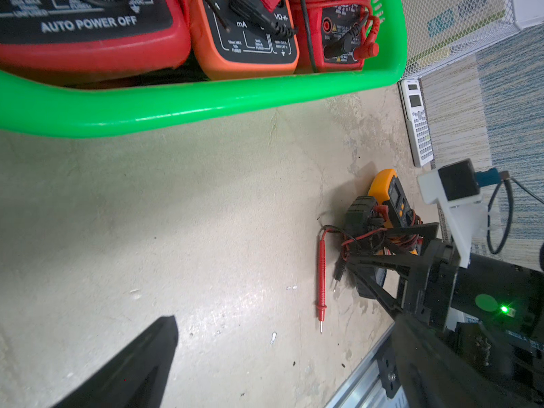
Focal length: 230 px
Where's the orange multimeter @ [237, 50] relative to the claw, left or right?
left
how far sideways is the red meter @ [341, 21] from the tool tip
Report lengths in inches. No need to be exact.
right by 2 inches
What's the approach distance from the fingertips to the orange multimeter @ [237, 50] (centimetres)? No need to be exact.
10 centimetres
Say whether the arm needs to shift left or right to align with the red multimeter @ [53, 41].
left
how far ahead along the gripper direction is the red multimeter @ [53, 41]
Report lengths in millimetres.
50 millimetres
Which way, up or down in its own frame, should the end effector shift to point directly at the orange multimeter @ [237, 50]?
up
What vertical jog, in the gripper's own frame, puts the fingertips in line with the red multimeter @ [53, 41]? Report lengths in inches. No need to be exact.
up by 4 inches
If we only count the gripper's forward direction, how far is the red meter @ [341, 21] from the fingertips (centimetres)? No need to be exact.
18 centimetres
